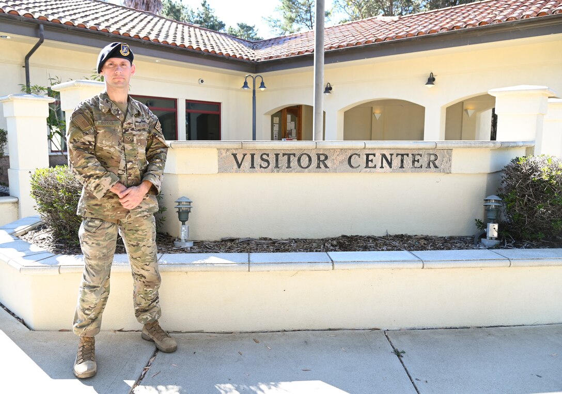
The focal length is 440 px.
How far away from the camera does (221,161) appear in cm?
454

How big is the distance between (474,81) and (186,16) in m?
29.7

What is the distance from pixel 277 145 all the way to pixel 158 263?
1693 mm

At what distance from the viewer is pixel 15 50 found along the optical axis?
31.7 ft

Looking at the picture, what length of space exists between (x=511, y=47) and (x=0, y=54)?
11213 mm

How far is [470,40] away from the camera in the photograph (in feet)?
31.3

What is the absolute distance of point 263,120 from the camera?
47.6 ft

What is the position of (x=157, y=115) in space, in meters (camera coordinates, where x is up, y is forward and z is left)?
(2.27, 12.24, 3.43)

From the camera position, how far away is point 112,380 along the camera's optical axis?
9.90 ft

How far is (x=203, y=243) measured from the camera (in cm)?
453

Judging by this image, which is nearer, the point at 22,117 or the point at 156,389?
the point at 156,389

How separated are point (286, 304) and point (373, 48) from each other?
28.3ft

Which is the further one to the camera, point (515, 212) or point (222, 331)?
point (515, 212)

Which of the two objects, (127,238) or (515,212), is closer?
(127,238)

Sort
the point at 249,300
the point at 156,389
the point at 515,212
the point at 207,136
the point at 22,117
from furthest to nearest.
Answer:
the point at 207,136 > the point at 22,117 > the point at 515,212 > the point at 249,300 > the point at 156,389

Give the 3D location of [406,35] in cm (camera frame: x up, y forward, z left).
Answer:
(373, 1014, -290)

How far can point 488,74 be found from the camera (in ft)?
33.7

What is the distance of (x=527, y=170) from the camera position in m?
4.49

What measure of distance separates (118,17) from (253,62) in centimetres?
387

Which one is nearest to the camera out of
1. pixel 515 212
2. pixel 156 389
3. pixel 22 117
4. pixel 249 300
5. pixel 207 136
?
pixel 156 389

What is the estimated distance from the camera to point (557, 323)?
4.01 metres

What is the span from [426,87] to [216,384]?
1009 centimetres

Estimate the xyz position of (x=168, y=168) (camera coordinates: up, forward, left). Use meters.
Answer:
(0.29, 4.57, 1.18)
